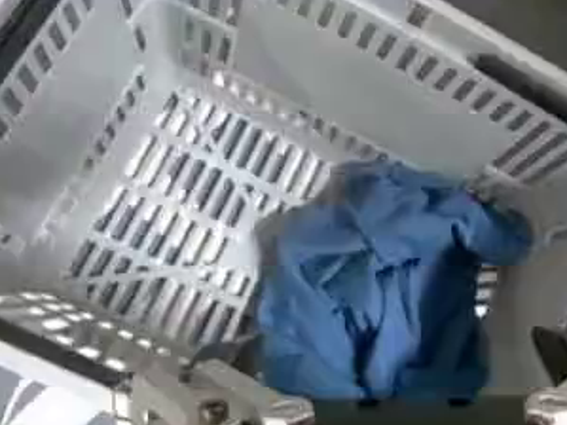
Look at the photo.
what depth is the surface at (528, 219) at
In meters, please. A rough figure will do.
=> 0.55
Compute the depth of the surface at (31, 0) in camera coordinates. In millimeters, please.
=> 413
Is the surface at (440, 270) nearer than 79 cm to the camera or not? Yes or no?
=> yes
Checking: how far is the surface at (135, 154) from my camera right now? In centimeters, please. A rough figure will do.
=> 59
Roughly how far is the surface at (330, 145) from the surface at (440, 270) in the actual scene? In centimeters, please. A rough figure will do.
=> 17
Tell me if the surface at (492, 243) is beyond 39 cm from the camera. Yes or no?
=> yes
